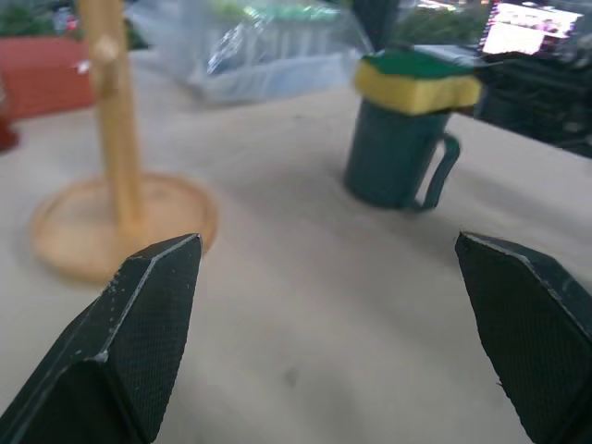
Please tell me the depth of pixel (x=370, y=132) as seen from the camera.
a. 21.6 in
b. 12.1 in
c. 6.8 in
b
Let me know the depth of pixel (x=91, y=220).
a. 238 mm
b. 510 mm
a
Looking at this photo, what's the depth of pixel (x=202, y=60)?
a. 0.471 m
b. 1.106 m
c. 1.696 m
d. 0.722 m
a
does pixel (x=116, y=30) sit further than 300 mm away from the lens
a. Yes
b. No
b
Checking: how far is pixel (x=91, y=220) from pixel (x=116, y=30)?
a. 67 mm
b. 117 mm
b
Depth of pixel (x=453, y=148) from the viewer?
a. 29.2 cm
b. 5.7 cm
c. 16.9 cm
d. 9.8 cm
a
